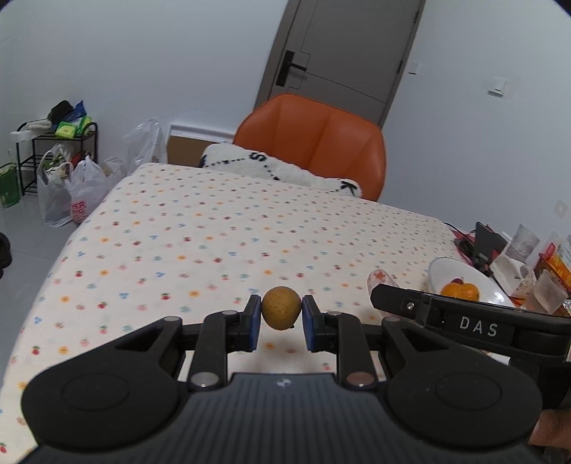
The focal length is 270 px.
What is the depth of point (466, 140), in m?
1.005
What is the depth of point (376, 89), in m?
1.534
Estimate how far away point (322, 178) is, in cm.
77.0
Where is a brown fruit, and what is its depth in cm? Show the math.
Location: (281, 312)
Opposite edges: (272, 328), (288, 287)
Size in the image = √((288 - 272)² + (328 - 287)²) = 44 px
True size ≈ 2.5 cm
Distance = focal length × true size / size in the image = 270 × 2.5 / 44 = 15.3 cm
